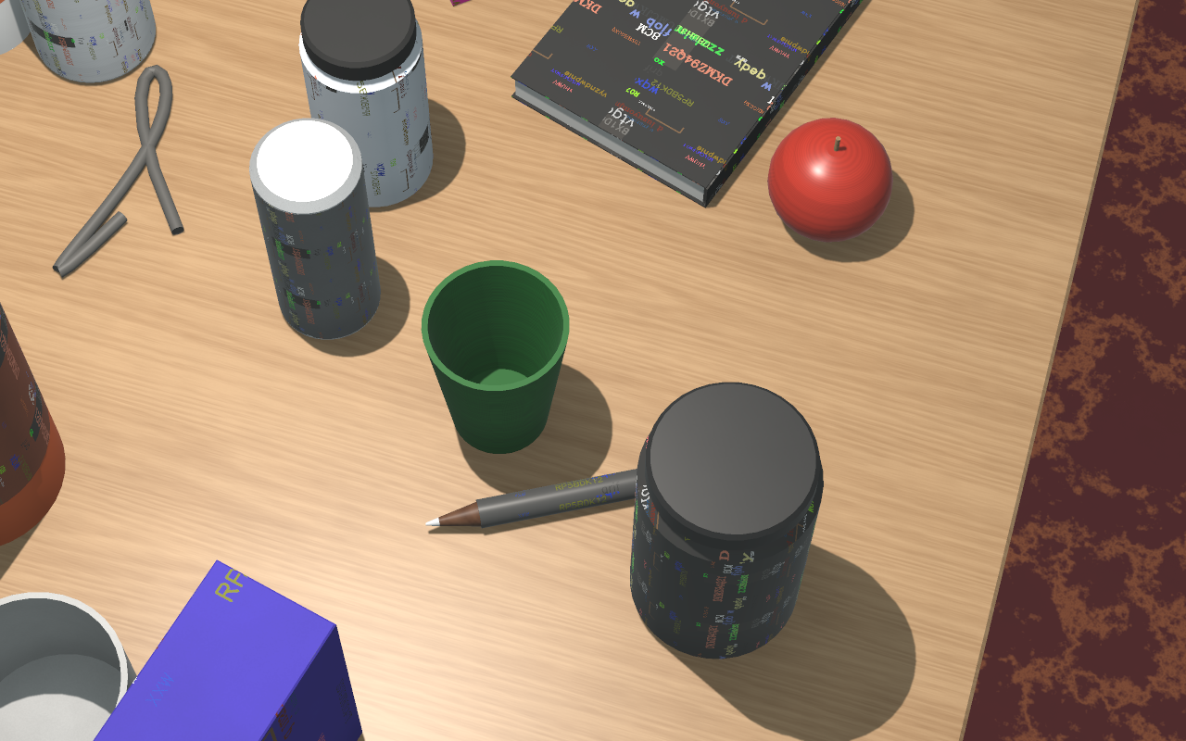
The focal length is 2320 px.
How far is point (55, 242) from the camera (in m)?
1.220
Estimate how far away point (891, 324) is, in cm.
120.4
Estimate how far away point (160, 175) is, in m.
1.232
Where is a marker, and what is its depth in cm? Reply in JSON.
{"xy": [543, 501], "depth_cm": 114.1}
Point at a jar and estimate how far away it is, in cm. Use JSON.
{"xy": [372, 88], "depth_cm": 112.9}
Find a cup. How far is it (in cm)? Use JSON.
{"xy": [497, 346], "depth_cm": 116.8}
